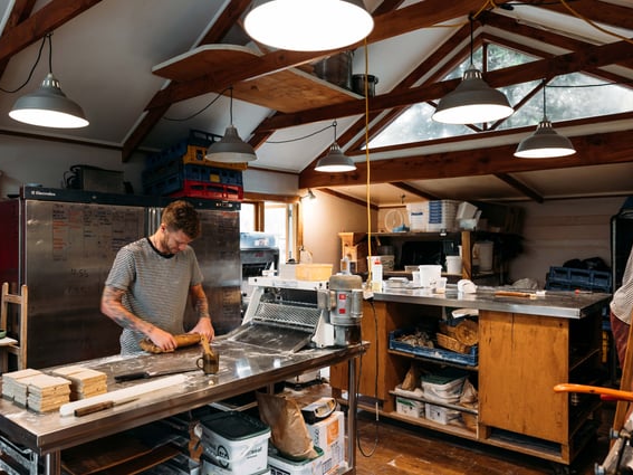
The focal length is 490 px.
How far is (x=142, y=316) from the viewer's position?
2554 mm

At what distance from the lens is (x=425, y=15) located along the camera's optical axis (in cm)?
317

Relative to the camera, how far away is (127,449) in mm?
1895

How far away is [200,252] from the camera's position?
198 inches

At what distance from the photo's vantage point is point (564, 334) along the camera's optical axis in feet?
9.42

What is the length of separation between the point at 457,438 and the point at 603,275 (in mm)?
3219

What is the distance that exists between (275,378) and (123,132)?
4006mm

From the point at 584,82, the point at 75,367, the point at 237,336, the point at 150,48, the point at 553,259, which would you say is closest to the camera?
the point at 75,367

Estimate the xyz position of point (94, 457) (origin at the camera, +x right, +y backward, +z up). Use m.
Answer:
(-0.84, -1.82, -0.83)

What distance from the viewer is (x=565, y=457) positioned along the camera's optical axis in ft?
9.41

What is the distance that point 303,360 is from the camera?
216 centimetres

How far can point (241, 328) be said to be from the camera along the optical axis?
2.68 metres

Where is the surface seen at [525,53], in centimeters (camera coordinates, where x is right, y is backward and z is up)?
(230, -547, 203)

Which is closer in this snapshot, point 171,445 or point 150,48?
point 171,445

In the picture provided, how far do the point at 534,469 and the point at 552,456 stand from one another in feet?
0.62

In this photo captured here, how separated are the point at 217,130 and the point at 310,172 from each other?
1860 millimetres

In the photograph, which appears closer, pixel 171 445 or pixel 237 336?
pixel 171 445

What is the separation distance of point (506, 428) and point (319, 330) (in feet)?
5.00

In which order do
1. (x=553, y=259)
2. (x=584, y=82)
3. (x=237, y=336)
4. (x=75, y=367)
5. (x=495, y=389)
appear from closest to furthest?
(x=75, y=367) < (x=237, y=336) < (x=495, y=389) < (x=584, y=82) < (x=553, y=259)

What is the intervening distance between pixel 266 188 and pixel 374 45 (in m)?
2.40

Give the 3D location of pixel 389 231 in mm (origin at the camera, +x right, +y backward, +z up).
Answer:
(1094, -7432, 85)

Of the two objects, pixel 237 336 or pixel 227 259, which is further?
pixel 227 259

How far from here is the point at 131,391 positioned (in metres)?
1.64
